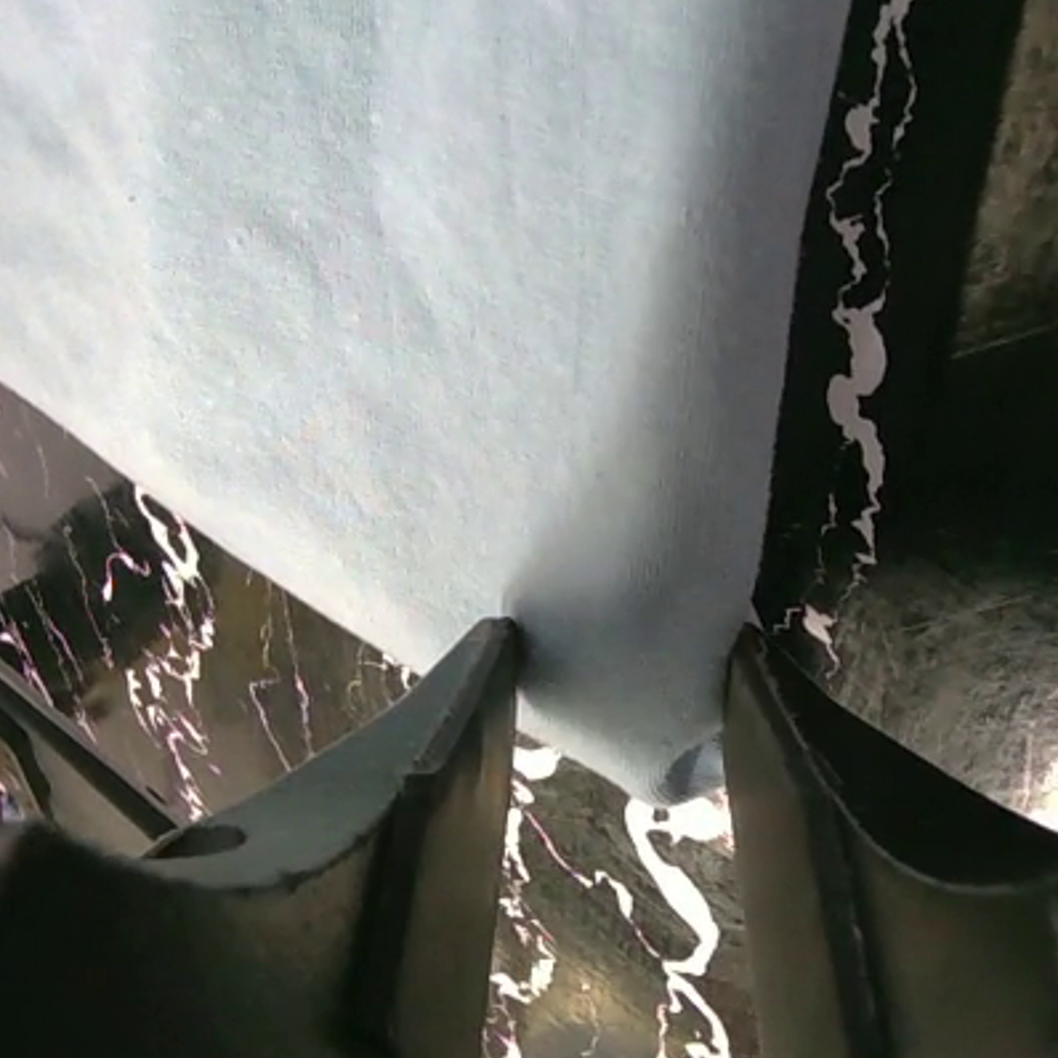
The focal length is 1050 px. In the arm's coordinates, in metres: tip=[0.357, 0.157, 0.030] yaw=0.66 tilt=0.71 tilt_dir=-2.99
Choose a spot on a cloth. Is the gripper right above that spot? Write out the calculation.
Cloth: pixel (365, 190)
Where the gripper would land: (615, 641)
Gap right in the image ~ -0.041 m
Gap up in the image ~ 0.058 m
Image right, in the arm's axes = (cos(yaw), sin(yaw)) = (cos(0.66), sin(0.66)) = (0.790, 0.613)
Image up, in the arm's axes = (-sin(yaw), cos(yaw)) = (-0.613, 0.790)
Move = gap right * image right + gap up * image up = -0.041 * (0.790, 0.613) + 0.058 * (-0.613, 0.790) = (-0.068, 0.021) m
Target = tip + move = (0.357, 0.157) + (-0.068, 0.021) = (0.289, 0.178) m
Length of the move = sqrt((-0.068)**2 + 0.021**2) = 0.071 m
Lined up (within 0.02 m)? 0.071 >= 0.02, so no
